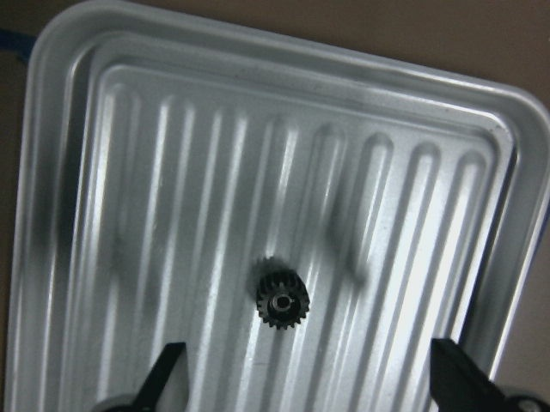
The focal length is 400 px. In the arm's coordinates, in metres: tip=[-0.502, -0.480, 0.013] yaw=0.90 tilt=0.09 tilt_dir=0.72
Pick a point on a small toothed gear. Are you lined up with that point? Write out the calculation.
Small toothed gear: at (281, 293)
Going straight down, the gripper lands at: (300, 332)
Gap right in the image ≈ -0.010 m
Gap up in the image ≈ 0.022 m
Image right, in the arm's axes = (cos(yaw), sin(yaw)) = (cos(0.90), sin(0.90)) = (0.622, 0.783)
Image up, in the arm's axes = (-sin(yaw), cos(yaw)) = (-0.783, 0.622)
Move = gap right × image right + gap up × image up = -0.010 × (0.622, 0.783) + 0.022 × (-0.783, 0.622) = (-0.023, 0.006) m
Target = tip + move = (-0.502, -0.480) + (-0.023, 0.006) = (-0.525, -0.474) m
Distance to move = √((-0.023)² + 0.006²) = 0.024 m
Lined up (within 0.02 m)? 0.024 ≥ 0.02, so no
